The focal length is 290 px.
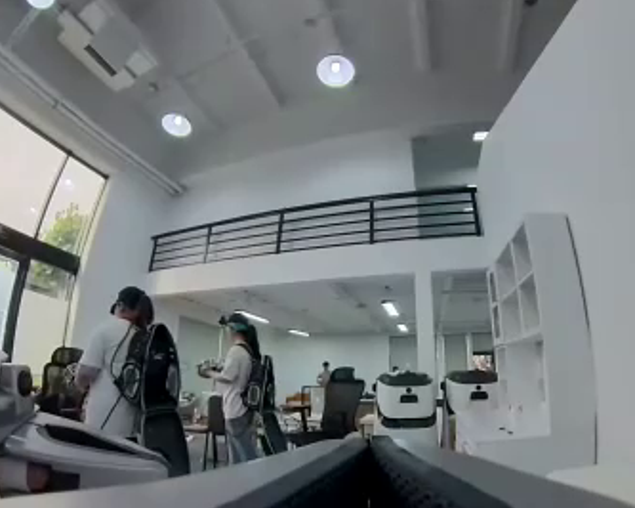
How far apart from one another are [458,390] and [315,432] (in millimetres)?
1401

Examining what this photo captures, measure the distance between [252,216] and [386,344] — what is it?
12.126 feet

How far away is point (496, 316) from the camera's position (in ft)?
6.136

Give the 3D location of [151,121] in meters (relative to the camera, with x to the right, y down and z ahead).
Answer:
(-3.293, -2.624, 5.338)

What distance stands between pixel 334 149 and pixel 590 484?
5.042 metres

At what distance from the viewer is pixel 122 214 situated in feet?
16.473

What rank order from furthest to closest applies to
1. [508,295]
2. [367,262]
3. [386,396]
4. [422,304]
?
[367,262], [422,304], [386,396], [508,295]

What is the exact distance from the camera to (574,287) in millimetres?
1059

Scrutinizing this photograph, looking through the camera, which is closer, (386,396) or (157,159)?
(386,396)

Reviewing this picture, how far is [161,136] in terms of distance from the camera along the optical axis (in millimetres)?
5623

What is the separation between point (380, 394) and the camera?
233.6 centimetres

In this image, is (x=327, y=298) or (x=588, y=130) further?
(x=327, y=298)

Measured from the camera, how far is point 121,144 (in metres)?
4.692

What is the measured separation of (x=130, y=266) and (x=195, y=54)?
3.722 meters

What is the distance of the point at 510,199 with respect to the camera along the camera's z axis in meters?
2.210

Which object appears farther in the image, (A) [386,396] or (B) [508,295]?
(A) [386,396]

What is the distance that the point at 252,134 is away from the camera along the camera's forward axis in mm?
5412

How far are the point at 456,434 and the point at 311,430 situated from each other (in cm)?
141.4

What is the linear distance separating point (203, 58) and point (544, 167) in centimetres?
504.4

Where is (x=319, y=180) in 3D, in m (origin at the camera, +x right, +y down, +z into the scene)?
(0.015, -1.187, 4.689)

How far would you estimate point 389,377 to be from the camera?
238.6cm

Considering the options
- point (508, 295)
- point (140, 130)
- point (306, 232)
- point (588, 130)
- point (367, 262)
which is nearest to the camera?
point (588, 130)

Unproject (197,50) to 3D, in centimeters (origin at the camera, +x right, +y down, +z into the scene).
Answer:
(-198.0, -321.4, 415.8)
